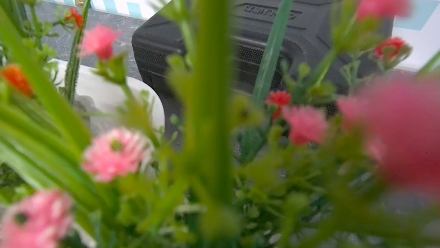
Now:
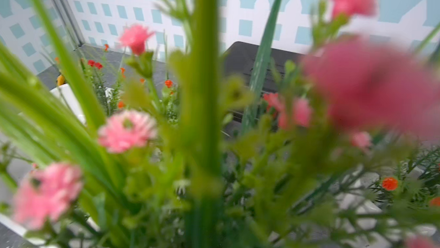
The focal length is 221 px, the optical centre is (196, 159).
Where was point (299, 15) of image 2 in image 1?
out of view
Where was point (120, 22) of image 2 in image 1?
out of view
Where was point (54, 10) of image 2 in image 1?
out of view
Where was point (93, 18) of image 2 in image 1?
out of view
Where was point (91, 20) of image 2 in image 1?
out of view
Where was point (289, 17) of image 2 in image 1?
out of view
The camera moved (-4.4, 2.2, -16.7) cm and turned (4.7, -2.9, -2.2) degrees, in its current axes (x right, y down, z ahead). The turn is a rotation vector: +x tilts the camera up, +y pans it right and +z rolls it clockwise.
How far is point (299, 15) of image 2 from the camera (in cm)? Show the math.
Same point in image 1: out of view, so can't triangulate
Depth: about 41.7 cm
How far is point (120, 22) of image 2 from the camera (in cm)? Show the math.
Same point in image 1: out of view, so can't triangulate
Depth: about 65.1 cm
